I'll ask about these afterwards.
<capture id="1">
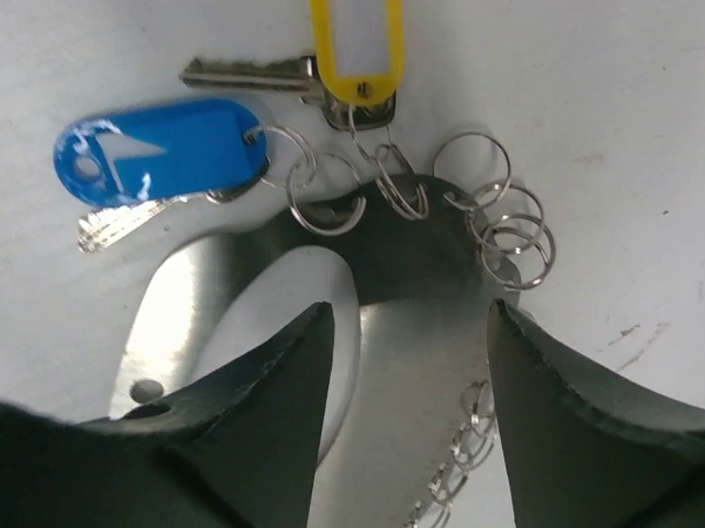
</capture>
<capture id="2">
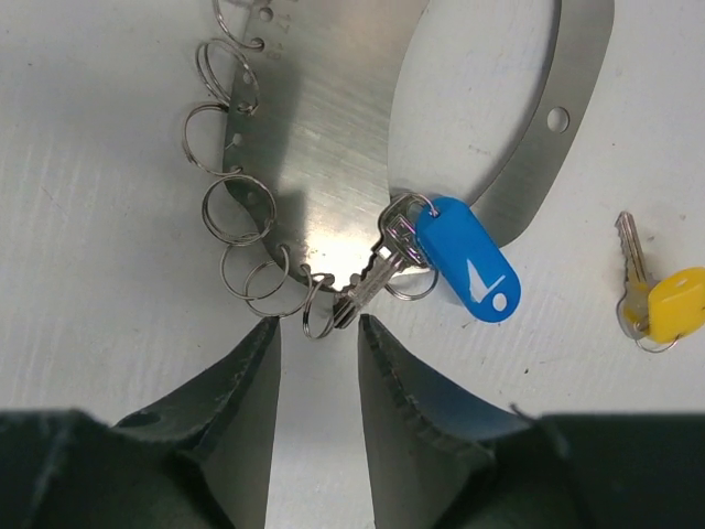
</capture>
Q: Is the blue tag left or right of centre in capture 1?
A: left
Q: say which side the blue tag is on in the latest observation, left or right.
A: right
